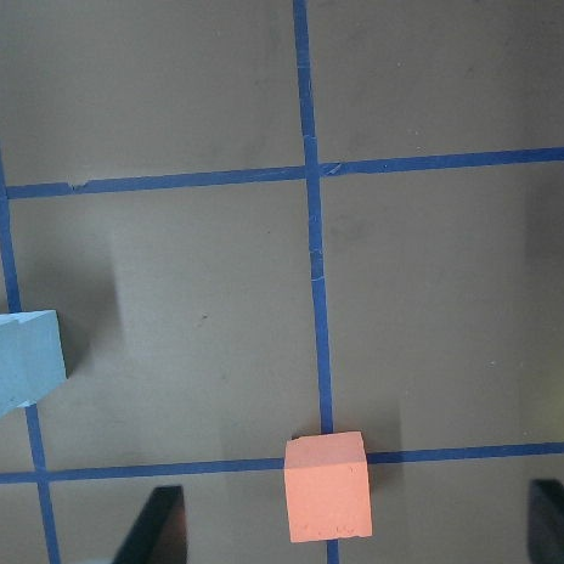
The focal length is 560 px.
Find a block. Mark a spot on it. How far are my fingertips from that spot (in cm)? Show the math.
Where the fingertips would meet: pixel (354, 499), depth ≈ 16.0 cm
Block: pixel (326, 467), depth ≈ 40.7 cm
Forward = object depth − fingertip depth = 40.7 − 16.0 = 24.7 cm
Right of the fingertips ≈ -0.3 cm
Down from the fingertips ≈ 7.0 cm
Total distance = √(forward² + right² + down²) = √(24.7² + (-0.3)² + 7.0²) = 25.7 cm
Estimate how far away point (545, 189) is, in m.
0.433
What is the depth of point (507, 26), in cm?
41.3
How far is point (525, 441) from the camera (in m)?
0.466
